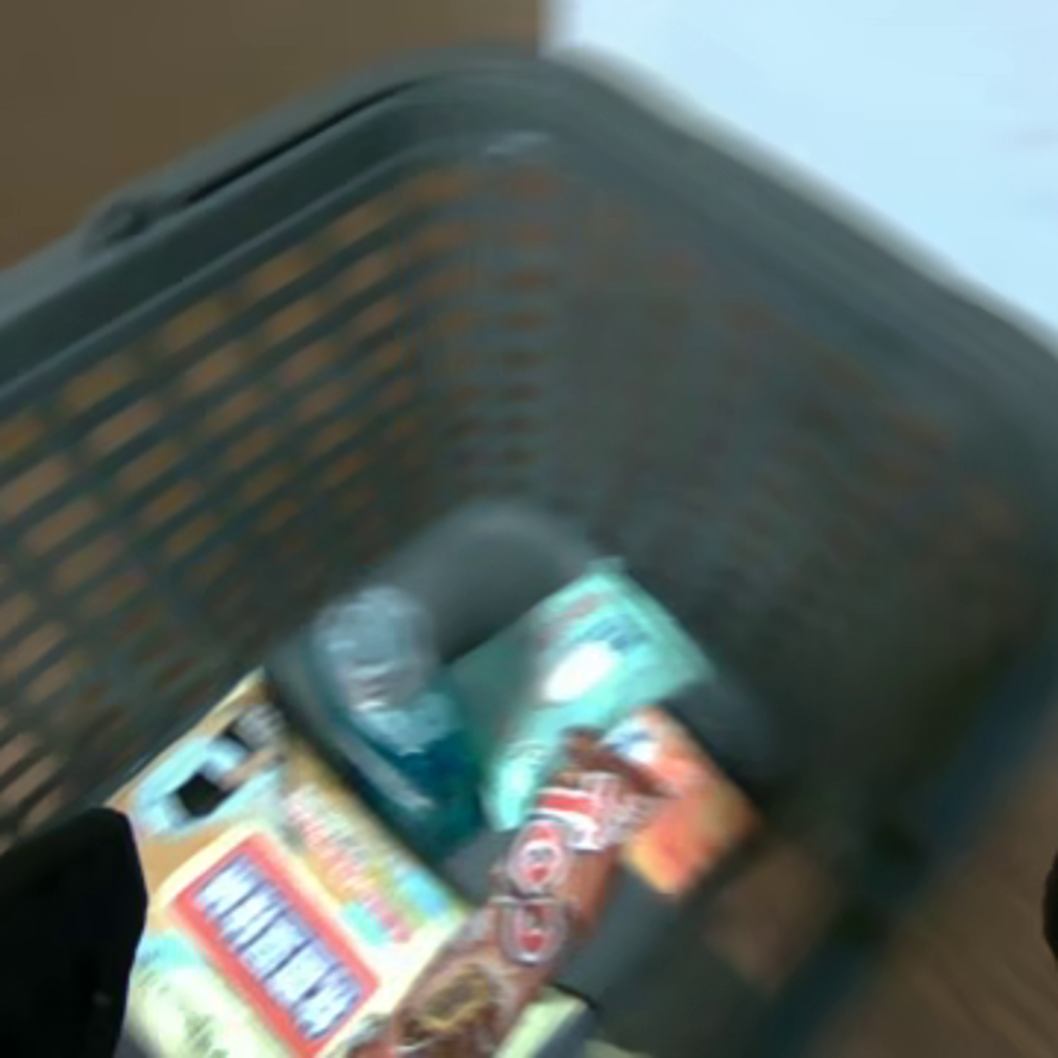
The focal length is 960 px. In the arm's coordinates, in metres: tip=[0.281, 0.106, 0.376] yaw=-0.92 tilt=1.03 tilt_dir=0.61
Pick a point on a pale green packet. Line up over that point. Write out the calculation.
Pale green packet: at (598, 656)
Spot straight below the gripper: below the picture
Error right in the picture ≈ 0.030 m
Error up in the picture ≈ 0.177 m
Picture right, in the arm's axes = (cos(yaw), sin(yaw)) = (cos(-0.92), sin(-0.92)) = (0.606, -0.796)
Picture up, in the arm's axes = (-sin(yaw), cos(yaw)) = (0.796, 0.606)
Move = error right · picture right + error up · picture up = 0.030 · (0.606, -0.796) + 0.177 · (0.796, 0.606) = (0.159, 0.083) m
New position = tip + move = (0.281, 0.106) + (0.159, 0.083) = (0.440, 0.189) m
Distance to move = √(0.159² + 0.083²) = 0.179 m
Lined up before moving (within 0.02 m)? 0.179 ≥ 0.02, so no
